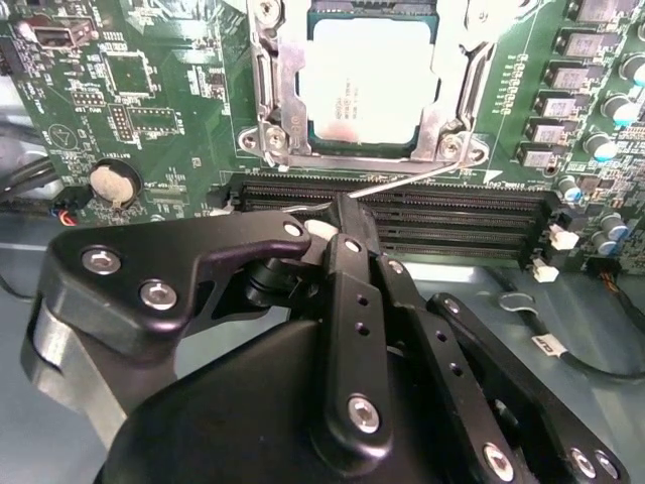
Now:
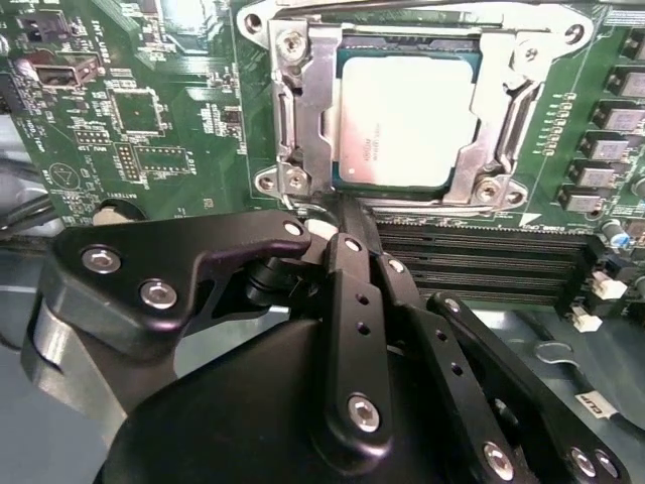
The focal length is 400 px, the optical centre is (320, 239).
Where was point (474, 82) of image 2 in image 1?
[432, 42]
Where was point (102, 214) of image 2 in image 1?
[98, 172]
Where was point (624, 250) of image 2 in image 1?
[579, 206]
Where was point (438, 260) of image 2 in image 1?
[409, 216]
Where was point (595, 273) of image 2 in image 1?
[551, 226]
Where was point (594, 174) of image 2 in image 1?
[546, 131]
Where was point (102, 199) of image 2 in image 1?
[98, 158]
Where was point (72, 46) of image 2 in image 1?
[67, 11]
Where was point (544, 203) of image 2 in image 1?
[504, 160]
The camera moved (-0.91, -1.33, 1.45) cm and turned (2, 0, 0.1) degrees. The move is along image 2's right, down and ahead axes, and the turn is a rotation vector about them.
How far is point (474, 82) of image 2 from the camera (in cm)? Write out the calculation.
In image 1: (432, 42)
Lens distortion: small
Without the rotation = (432, 42) rotated by (-2, 0, -0.1) degrees = (430, 59)
Disparity in x = 430 - 474 = -44 px
Pixels from centre = 430 - 320 = 110 px
Depth = (focal length * move right - pixels from centre * move ahead) / disparity = (400 * (-0.91) - 110 * 1.45) / (-44) = (-364 - 159.5) / (-44) = -523.5 / (-44) = 11.9 cm
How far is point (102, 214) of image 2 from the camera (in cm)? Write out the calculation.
In image 1: (98, 172)
Lens distortion: small
Without the rotation = (98, 172) rotated by (-2, 0, -0.1) degrees = (99, 187)
Disparity in y = 187 - 214 = -27 px
Pixels from centre = 187 - 239 = -52 px
Depth = (focal length * move down - pixels from centre * move ahead) / disparity = (400 * (-1.33) - (-52) * 1.45) / (-27) = (-532 - (-75.4)) / (-27) = -456.6 / (-27) = 16.9 cm
